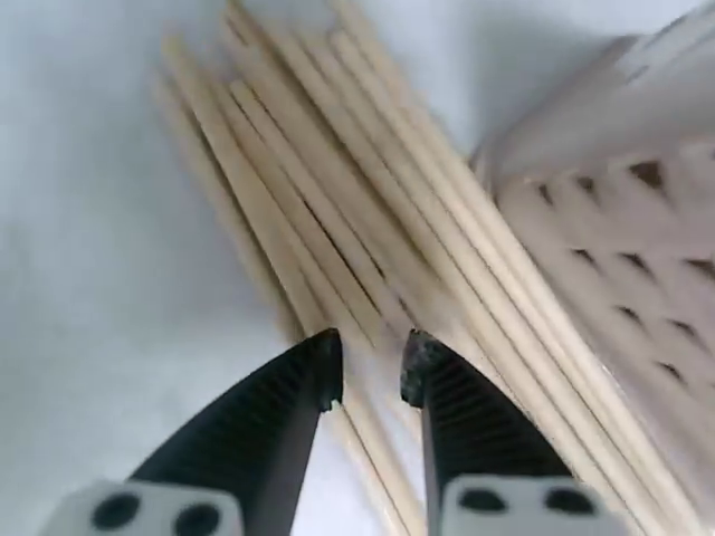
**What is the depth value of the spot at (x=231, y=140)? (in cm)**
It's 13.0 cm away.

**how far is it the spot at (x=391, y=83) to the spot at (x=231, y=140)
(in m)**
Best guess: 0.044 m.

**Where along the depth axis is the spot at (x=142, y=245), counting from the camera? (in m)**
0.128 m.

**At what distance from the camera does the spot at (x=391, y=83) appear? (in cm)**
The depth is 13.3 cm.

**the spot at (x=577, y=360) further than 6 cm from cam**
Yes.

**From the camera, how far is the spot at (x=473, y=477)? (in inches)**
About 3.2 in.

